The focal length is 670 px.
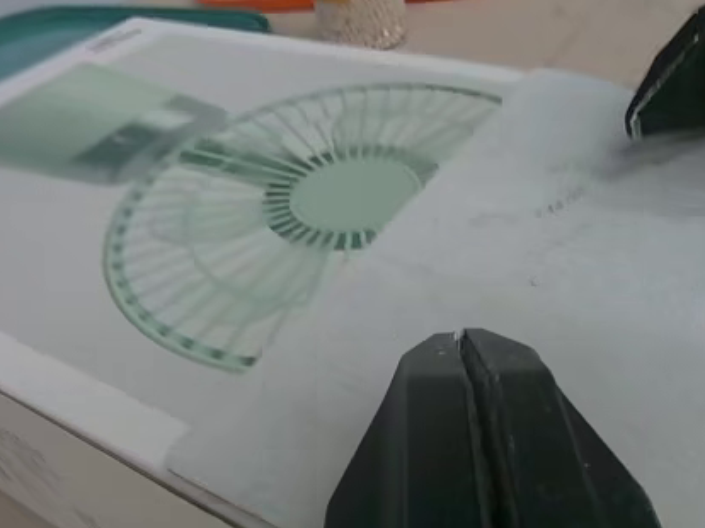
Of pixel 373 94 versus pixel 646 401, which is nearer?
pixel 646 401

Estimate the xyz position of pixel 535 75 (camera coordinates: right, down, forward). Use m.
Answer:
(0.054, -0.055, 0.195)

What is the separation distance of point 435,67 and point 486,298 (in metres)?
0.106

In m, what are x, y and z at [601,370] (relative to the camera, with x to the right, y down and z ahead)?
(0.042, 0.018, 0.108)

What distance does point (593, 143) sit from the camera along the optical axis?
0.163 meters

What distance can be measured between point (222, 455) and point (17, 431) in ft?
0.199

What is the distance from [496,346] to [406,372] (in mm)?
16

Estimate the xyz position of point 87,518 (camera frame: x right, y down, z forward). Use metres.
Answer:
(-0.063, 0.061, 0.162)

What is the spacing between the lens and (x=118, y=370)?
12.7 cm

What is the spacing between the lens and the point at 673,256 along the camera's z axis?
12.7 cm

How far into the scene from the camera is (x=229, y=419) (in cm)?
11.2

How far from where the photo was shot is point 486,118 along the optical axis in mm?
181

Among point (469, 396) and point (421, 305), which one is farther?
point (421, 305)

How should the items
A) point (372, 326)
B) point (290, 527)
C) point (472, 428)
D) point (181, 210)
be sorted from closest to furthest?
point (472, 428), point (290, 527), point (372, 326), point (181, 210)

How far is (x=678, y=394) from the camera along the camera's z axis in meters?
0.102

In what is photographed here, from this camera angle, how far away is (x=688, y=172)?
14.9 cm

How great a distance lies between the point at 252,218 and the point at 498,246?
0.058 metres

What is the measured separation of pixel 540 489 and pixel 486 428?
0.010 m

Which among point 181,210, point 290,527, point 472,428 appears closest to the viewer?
point 472,428

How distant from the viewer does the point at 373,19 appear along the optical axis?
438 millimetres

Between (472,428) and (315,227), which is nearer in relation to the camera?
(472,428)

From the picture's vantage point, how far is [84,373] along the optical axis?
12.8cm

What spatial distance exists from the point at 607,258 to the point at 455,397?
71 millimetres
